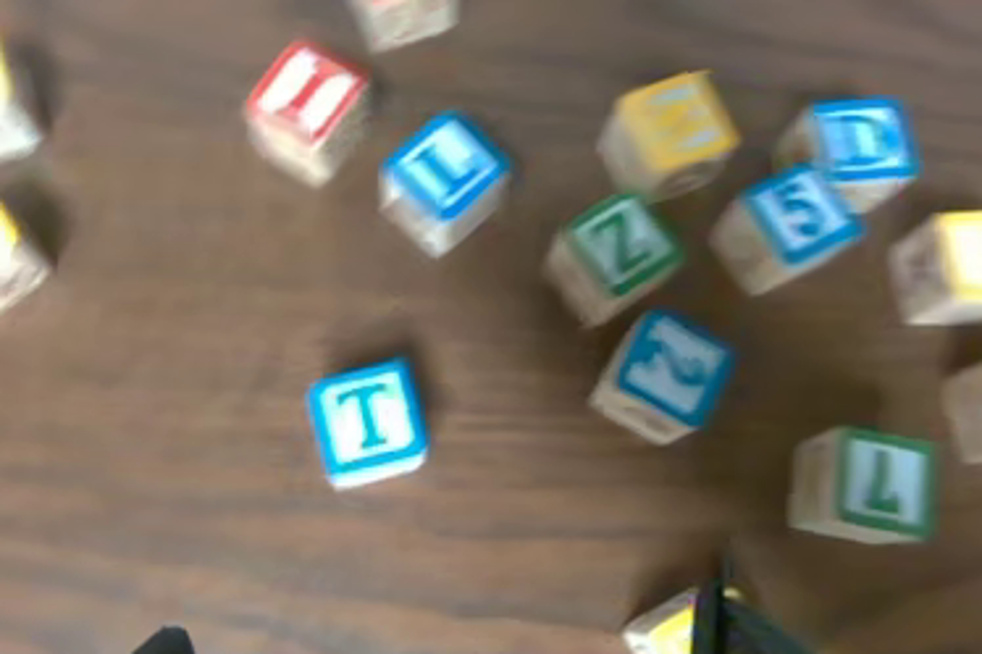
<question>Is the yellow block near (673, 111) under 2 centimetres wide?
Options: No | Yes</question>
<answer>No</answer>
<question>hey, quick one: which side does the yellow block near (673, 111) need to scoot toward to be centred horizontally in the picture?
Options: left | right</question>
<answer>left</answer>
